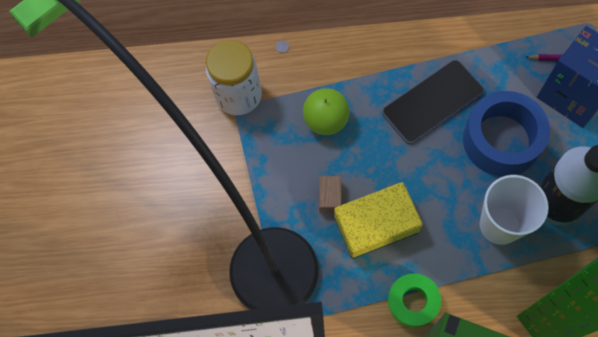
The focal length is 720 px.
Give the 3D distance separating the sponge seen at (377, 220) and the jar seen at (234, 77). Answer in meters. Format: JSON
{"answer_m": 0.267}
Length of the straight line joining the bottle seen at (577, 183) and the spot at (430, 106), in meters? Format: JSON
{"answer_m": 0.251}
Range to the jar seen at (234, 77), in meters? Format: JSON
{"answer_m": 0.952}
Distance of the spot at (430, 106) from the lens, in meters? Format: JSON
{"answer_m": 1.033}
